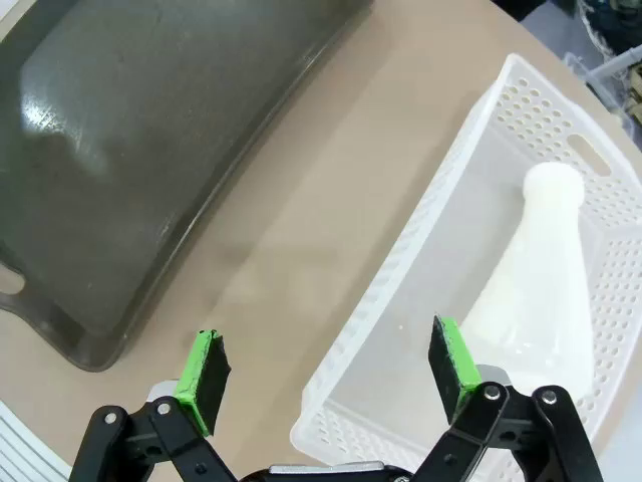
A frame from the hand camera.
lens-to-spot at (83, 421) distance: 0.22 metres.
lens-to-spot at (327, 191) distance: 0.26 metres.
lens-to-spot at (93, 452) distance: 0.07 metres.
